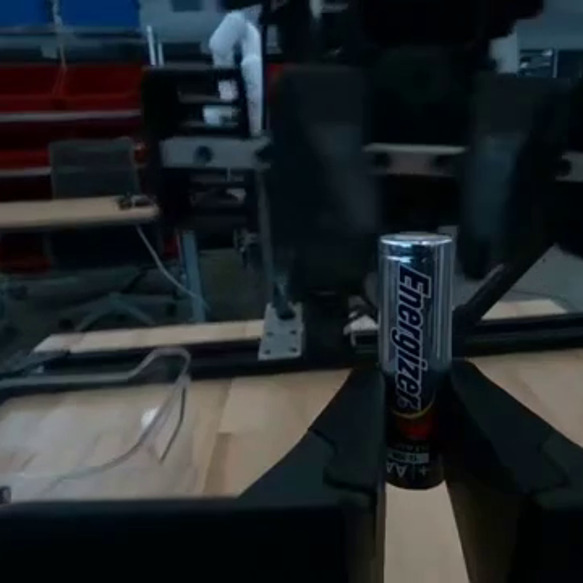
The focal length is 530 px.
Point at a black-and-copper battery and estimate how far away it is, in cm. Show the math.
Position in the image: (417, 253)
Edges: (417, 234), (417, 488)
Size in pixels = 488 - 234 = 254 px
Actual size ≈ 4.7 cm
Depth = focal length * actual size / size in pixels = 530 * 4.7 / 254 = 9.8 cm
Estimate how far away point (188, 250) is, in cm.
311.4
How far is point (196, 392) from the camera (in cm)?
58.0
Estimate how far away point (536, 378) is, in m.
0.585
